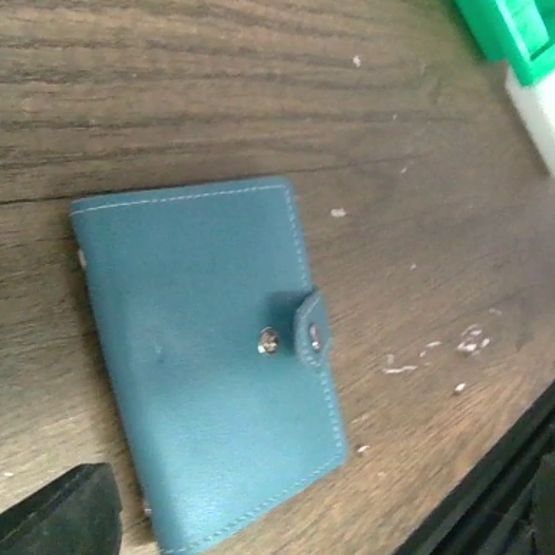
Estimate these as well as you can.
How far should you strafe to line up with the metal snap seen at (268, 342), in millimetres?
Left 19 mm

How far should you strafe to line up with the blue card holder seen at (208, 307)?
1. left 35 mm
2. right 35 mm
1

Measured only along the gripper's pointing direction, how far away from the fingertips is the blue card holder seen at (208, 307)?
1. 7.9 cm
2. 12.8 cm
1

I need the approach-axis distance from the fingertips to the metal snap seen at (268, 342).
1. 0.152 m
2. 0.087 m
2

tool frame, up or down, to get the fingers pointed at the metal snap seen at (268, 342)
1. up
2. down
2

